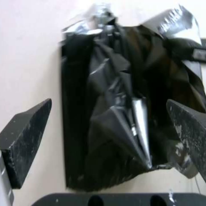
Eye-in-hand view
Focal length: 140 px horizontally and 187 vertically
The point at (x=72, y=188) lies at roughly 42.8cm from the camera.
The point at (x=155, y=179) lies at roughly 61.4cm from the camera.
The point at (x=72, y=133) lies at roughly 38.6cm from the camera.
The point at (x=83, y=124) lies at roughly 38.5cm from the camera.
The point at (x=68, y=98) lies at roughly 37.1cm from the camera.
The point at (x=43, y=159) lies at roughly 39.3cm from the camera.
